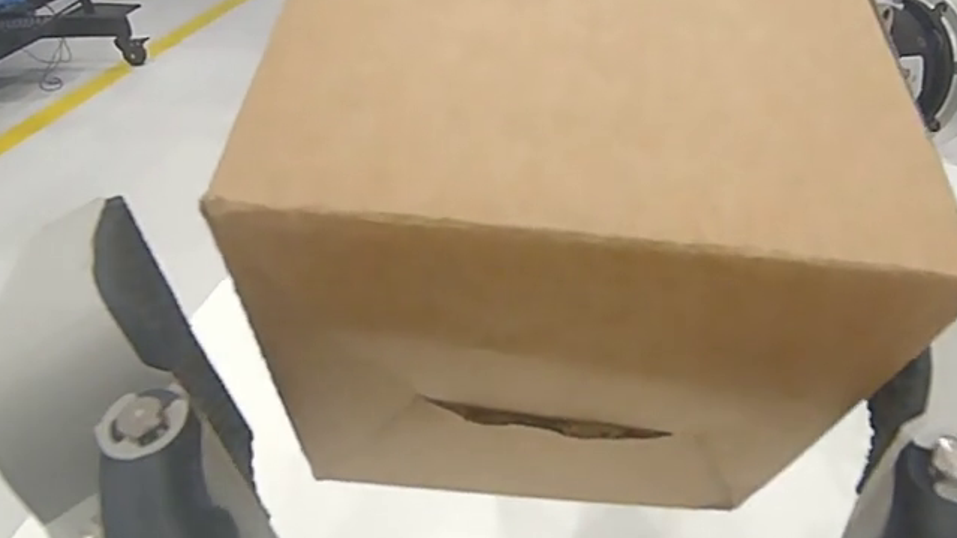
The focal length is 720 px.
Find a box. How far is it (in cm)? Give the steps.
Location: (580, 194)
Endpoints: (227, 141), (954, 204)
Size in pixels = sqrt((954 - 227)^2 + (204 - 141)^2) = 730 px
Physical size ≈ 8.7 cm
Depth = focal length * physical size / size in pixels = 720 * 8.7 / 730 = 8.6 cm
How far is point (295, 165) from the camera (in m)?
0.083
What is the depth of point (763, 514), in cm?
38.7
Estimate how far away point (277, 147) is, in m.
0.084
